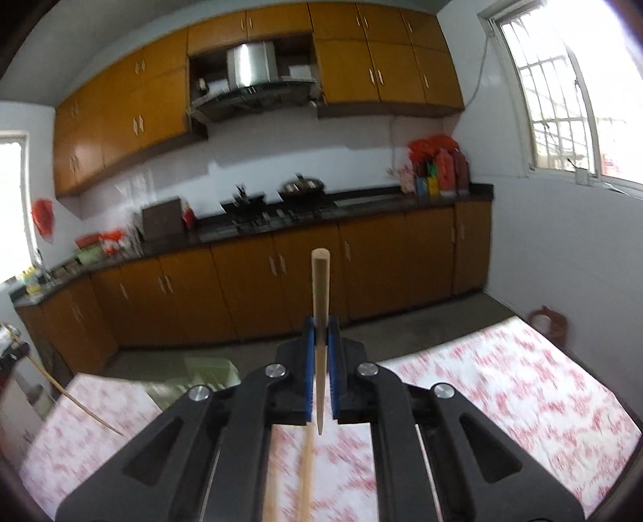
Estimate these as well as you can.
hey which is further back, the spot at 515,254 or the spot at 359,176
The spot at 359,176
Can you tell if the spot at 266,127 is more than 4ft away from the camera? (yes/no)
Yes
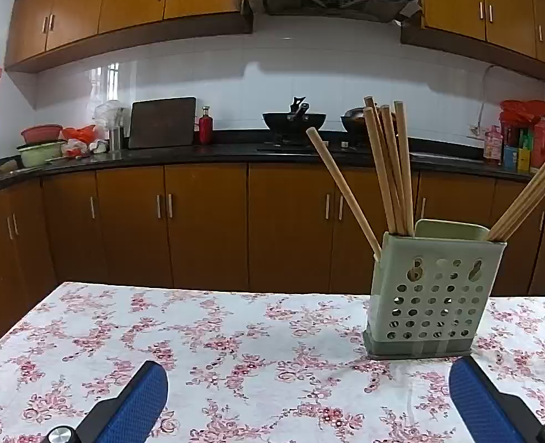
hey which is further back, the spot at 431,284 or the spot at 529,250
The spot at 529,250
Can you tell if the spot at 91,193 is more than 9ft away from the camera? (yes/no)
No
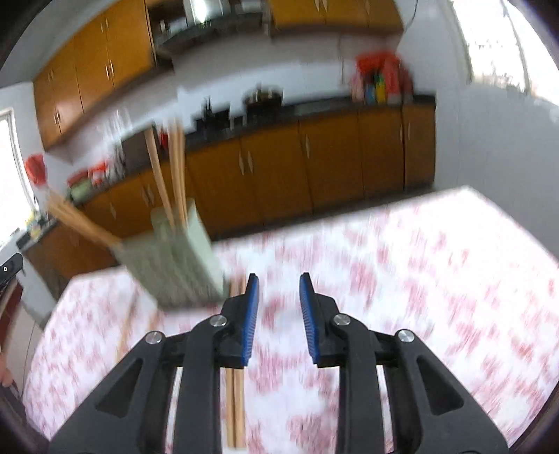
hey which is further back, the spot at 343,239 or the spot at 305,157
The spot at 305,157
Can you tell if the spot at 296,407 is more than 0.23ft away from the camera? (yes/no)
Yes
